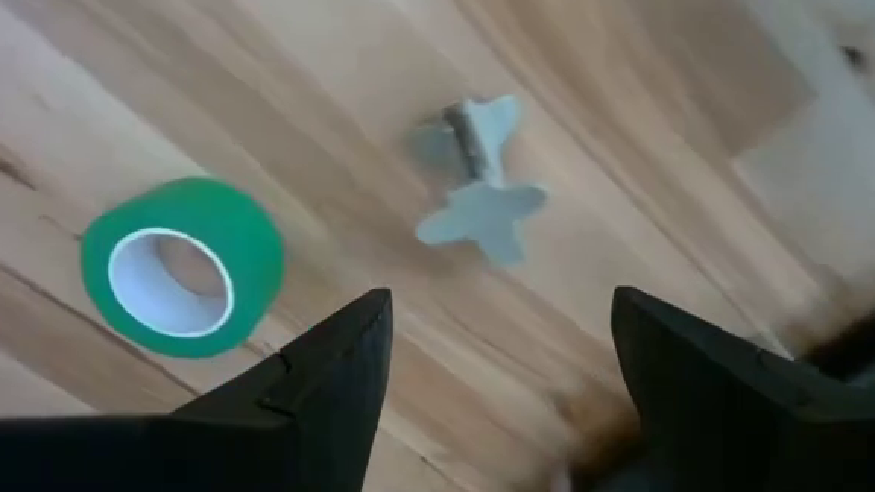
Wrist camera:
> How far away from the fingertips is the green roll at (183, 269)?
150 mm
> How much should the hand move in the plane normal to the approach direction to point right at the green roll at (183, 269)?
left: 123 mm, then down: 30 mm
